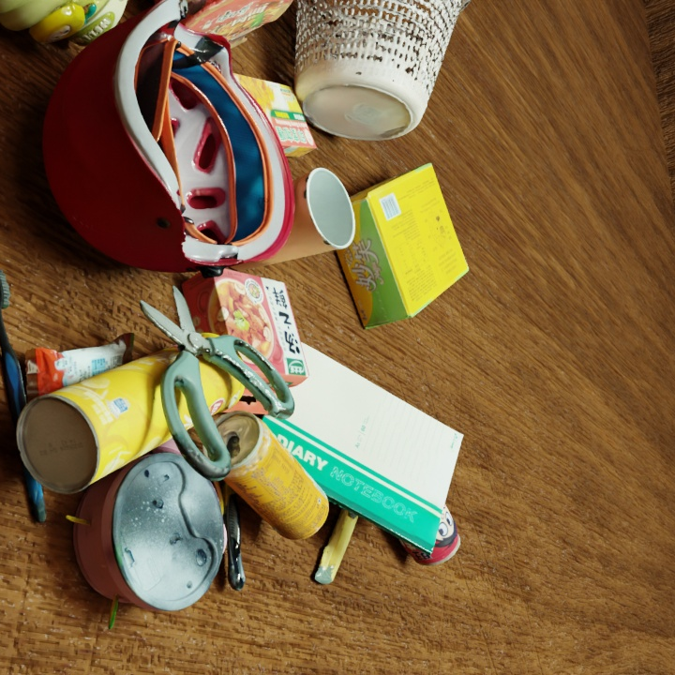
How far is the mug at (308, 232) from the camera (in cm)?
83.5
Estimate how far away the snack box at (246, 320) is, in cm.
80.9
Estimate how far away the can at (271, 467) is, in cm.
75.4
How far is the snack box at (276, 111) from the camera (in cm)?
91.8
